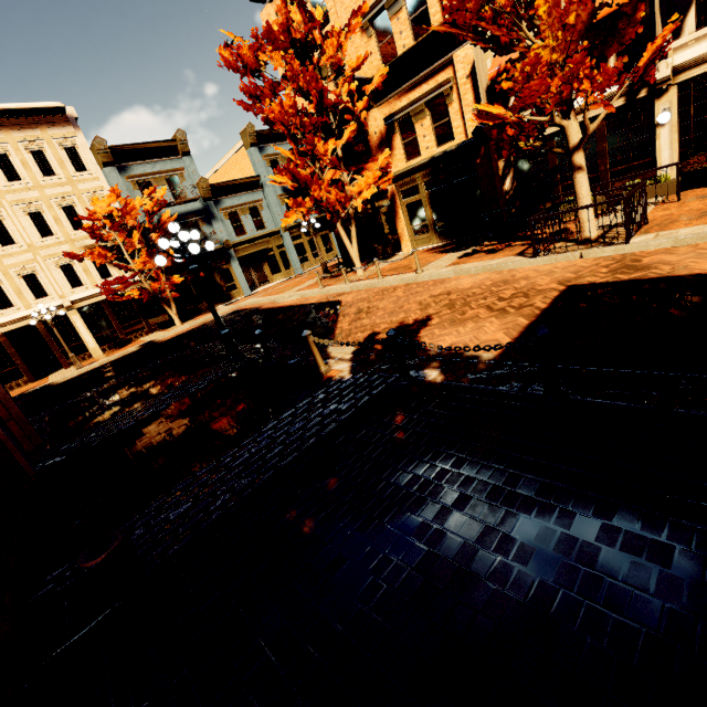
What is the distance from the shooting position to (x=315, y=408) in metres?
5.35

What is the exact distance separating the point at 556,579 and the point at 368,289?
12.2 meters

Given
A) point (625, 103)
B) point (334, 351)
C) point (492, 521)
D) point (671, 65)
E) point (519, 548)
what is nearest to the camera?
point (519, 548)

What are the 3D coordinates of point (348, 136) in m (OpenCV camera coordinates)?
(-0.21, -9.18, 14.95)

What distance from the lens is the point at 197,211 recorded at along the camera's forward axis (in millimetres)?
24891

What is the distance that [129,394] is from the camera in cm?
1002

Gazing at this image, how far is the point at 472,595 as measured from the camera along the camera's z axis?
2.23 m

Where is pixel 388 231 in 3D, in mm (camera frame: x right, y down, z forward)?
(1976, -6933, 20078)

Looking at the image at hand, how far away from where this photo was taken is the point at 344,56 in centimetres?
1554

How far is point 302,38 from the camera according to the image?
520 inches

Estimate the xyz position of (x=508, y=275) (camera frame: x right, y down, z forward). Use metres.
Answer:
(4.03, -2.02, 9.17)

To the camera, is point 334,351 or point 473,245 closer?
point 334,351

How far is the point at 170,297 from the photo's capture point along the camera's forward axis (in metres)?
22.5

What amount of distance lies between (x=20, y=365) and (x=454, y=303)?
77.5 ft

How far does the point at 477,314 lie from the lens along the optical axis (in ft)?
23.8

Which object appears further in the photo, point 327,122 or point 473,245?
point 327,122

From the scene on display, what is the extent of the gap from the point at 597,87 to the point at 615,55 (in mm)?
7219

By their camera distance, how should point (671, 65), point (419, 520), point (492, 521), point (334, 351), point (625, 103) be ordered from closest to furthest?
point (492, 521)
point (419, 520)
point (334, 351)
point (671, 65)
point (625, 103)

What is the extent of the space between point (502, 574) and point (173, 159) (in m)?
29.0

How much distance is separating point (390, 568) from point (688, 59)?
15436 mm

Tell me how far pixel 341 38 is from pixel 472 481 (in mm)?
17414

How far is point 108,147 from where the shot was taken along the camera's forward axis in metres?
20.9

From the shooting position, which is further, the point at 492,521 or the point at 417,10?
the point at 417,10
